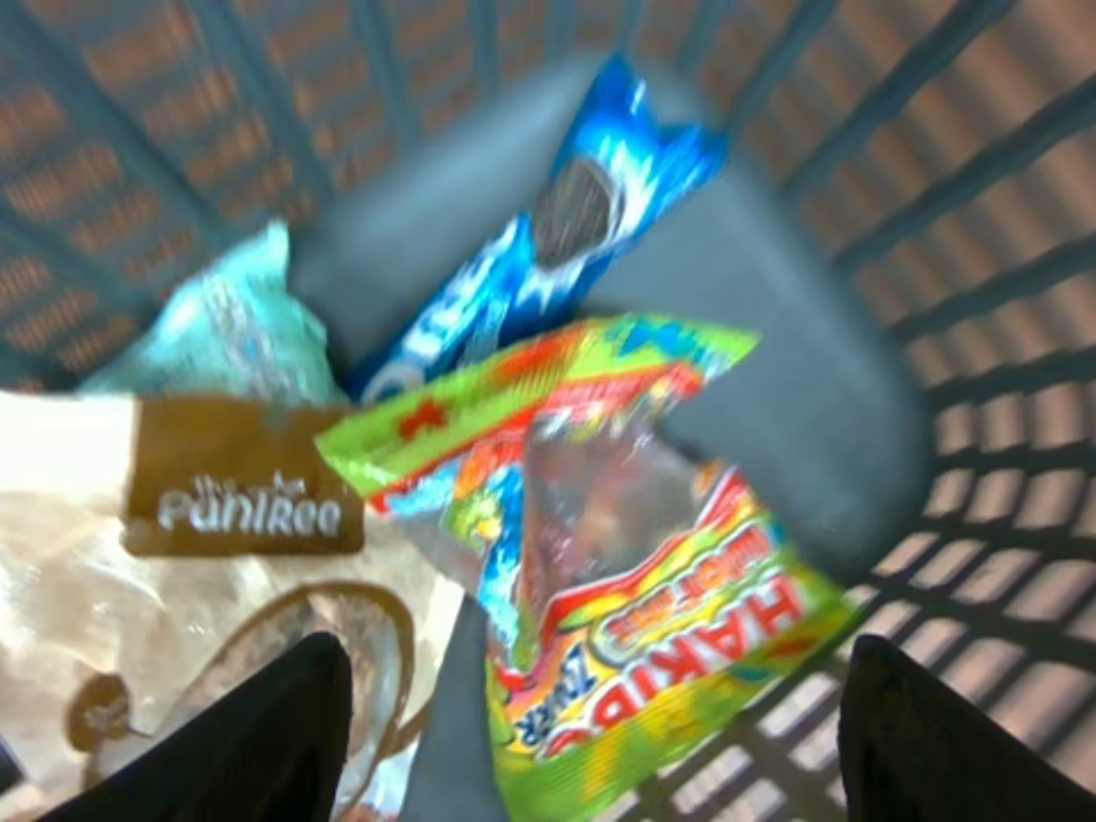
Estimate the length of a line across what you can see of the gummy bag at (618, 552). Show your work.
True size ≈ 14.7 cm
Endpoints: (513, 348), (711, 731)
Size in the image = √((711 − 513)² + (731 − 348)²) = 431 px
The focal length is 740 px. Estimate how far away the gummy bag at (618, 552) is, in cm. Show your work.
Depth = focal length × true size ÷ size in the image = 740 × 14.7 ÷ 431 = 25.2 cm
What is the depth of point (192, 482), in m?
0.212
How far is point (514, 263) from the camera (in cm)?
26.2
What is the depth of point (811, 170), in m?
0.278
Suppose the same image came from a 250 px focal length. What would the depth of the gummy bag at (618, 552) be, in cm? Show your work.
Depth = focal length × true size ÷ size in the image = 250 × 14.7 ÷ 431 = 8.5 cm
